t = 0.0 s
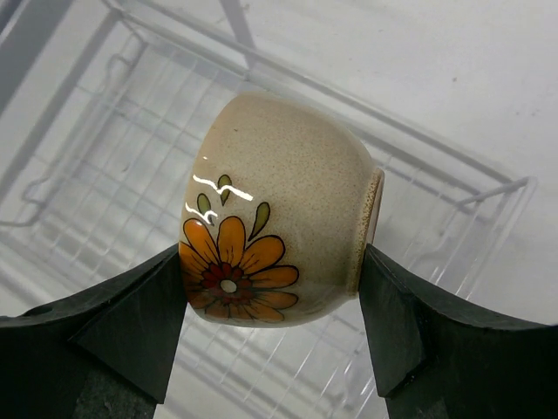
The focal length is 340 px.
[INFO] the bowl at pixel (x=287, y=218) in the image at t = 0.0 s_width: 6.8 centimeters.
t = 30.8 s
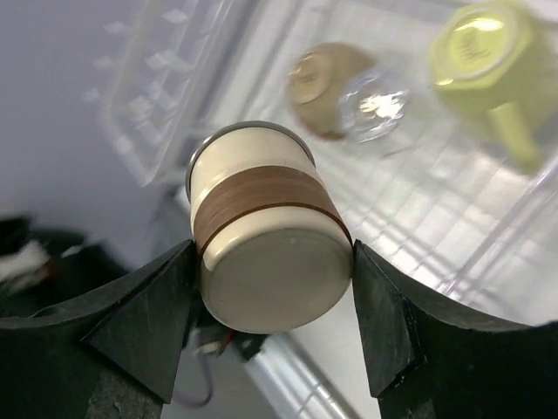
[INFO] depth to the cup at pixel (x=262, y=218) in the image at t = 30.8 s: 12.5 centimeters.
